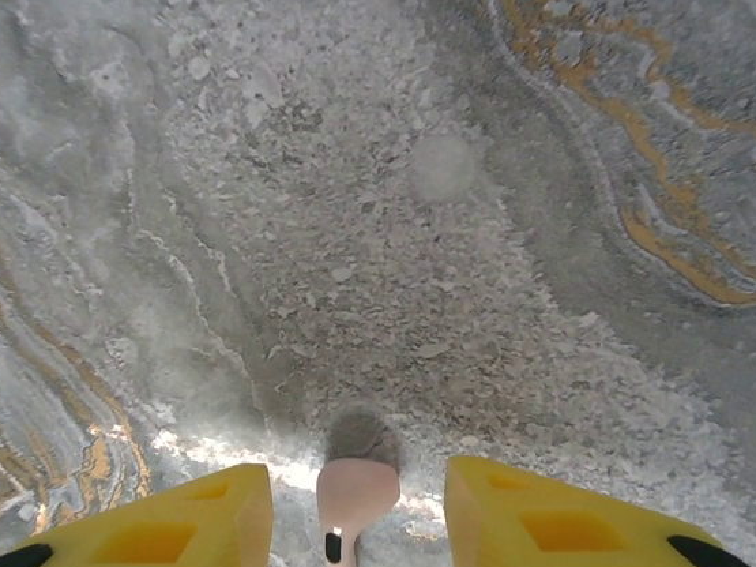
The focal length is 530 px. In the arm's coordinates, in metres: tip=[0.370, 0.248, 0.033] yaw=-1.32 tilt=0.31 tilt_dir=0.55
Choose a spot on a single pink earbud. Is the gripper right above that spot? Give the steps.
Single pink earbud: at (357, 491)
Spot straight below the gripper: (364, 449)
Error right in the picture ~ -0.001 m
Error up in the picture ~ -0.006 m
Picture right, in the arm's axes = (cos(yaw), sin(yaw)) = (cos(-1.32), sin(-1.32)) = (0.248, -0.969)
Picture up, in the arm's axes = (-sin(yaw), cos(yaw)) = (0.969, 0.248)
Move = error right * picture right + error up * picture up = -0.001 * (0.248, -0.969) + (-0.006) * (0.969, 0.248) = (-0.006, -0.001) m
New position = tip + move = (0.370, 0.248) + (-0.006, -0.001) = (0.364, 0.247) m
Distance to move = sqrt((-0.006)**2 + (-0.001)**2) = 0.006 m
Lined up (within 0.02 m)? 0.006 < 0.02, so yes
